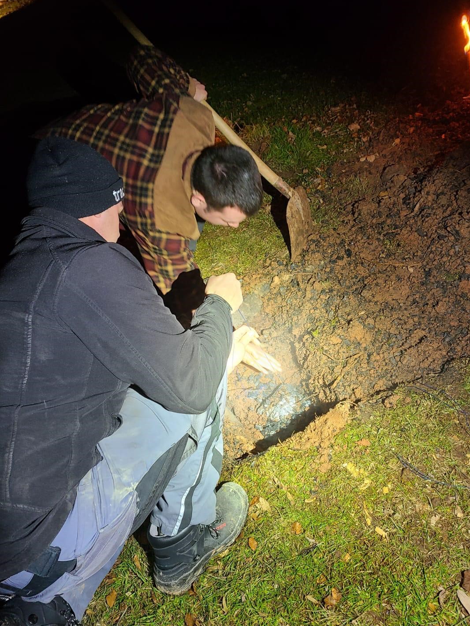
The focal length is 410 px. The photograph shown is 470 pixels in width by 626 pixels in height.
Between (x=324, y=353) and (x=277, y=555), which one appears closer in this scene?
(x=277, y=555)

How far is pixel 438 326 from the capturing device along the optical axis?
3.00 meters

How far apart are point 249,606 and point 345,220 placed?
310 centimetres

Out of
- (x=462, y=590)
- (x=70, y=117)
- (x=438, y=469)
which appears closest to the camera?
(x=462, y=590)

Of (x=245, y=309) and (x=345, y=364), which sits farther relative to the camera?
(x=245, y=309)

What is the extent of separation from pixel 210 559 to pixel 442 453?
153cm

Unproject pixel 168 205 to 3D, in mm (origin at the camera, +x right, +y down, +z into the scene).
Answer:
(-461, -747, 2813)

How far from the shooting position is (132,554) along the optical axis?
2.57m

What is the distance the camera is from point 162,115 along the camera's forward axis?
279cm

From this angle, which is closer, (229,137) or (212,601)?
(212,601)

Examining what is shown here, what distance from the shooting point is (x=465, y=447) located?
7.97 feet

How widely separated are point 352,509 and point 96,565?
1446 millimetres

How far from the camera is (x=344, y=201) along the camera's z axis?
3971 mm

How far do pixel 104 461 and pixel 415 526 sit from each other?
5.68ft

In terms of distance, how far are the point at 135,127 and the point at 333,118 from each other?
3.08 m

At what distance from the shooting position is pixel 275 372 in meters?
3.45

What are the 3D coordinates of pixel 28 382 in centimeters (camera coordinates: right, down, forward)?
(-69, 23, 138)

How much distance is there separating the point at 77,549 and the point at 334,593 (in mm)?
1389

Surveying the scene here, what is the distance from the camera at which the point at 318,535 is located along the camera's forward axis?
2392 mm

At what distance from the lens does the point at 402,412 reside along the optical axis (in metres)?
2.64

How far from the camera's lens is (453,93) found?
4.44 metres

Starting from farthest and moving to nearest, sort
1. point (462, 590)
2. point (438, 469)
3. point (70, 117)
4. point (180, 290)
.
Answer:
point (180, 290)
point (70, 117)
point (438, 469)
point (462, 590)

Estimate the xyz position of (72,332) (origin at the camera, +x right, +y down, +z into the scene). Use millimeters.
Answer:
(-575, 68, 1456)
